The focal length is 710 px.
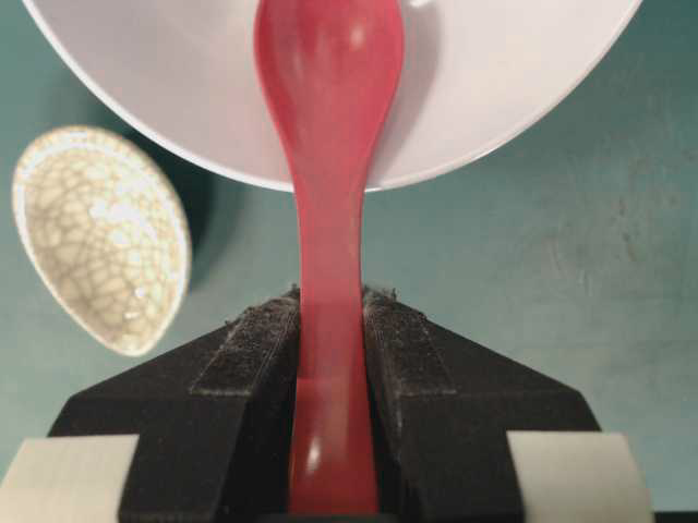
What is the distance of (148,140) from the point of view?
253 mm

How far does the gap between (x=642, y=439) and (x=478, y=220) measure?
0.372 ft

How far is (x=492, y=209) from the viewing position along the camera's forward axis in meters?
0.24

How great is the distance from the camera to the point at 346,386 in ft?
0.47

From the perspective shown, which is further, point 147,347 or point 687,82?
point 147,347

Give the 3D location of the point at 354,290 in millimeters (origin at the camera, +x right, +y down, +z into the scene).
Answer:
(2, 4, 155)

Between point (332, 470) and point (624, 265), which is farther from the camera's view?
point (624, 265)

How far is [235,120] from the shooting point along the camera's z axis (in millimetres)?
188

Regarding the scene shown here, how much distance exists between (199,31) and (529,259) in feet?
0.44

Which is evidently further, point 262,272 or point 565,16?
point 262,272

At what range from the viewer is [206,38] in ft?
0.64

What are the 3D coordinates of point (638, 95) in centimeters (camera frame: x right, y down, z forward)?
(9.0, -5.4, 21.6)

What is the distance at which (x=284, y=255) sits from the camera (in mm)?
266

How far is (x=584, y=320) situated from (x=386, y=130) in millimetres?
121

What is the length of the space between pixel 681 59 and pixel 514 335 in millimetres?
109

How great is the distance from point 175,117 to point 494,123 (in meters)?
0.08

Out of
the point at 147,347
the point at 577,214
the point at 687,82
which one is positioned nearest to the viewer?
the point at 687,82

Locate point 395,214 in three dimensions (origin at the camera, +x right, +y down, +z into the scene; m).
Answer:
(0.018, -0.020, 0.249)

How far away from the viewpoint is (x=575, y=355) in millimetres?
264

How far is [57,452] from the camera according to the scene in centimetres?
8.0

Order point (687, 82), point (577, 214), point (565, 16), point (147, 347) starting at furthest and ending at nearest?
point (147, 347) > point (577, 214) > point (687, 82) > point (565, 16)

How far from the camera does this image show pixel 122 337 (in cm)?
27.1

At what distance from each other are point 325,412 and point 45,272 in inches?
6.23
